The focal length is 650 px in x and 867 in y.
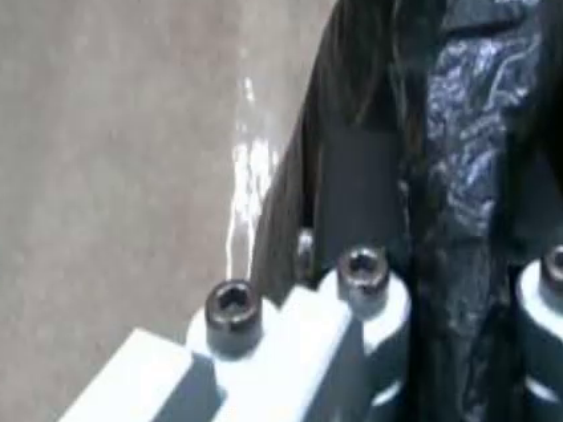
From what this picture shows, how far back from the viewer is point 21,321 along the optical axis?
459 mm

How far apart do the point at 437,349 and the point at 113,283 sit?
0.413 metres

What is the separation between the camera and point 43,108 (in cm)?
53.6

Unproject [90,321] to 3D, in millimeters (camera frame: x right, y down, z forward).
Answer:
(-125, 54, 464)

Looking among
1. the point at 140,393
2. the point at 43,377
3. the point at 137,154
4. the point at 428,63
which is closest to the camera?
the point at 140,393

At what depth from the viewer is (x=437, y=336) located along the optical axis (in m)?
0.088

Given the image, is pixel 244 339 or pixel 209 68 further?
pixel 209 68

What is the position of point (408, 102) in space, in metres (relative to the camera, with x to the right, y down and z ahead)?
(0.021, -0.013, 0.103)

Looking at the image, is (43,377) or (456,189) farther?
(43,377)

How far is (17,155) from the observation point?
51.4cm

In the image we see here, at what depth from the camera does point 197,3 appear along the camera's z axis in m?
0.604

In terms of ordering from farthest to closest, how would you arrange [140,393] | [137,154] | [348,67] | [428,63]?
[137,154] → [348,67] → [428,63] → [140,393]

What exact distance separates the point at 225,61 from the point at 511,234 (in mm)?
504

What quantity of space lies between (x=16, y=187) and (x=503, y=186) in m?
0.467

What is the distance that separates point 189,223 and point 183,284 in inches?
1.53

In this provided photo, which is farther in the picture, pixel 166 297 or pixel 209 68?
pixel 209 68

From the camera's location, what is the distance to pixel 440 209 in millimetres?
92

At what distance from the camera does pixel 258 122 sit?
553mm

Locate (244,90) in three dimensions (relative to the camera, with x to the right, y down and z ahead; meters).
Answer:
(-0.029, -0.079, 0.565)

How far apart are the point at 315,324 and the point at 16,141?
48.7 cm

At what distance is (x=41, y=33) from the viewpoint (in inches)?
22.41

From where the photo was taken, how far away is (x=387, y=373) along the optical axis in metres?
0.088
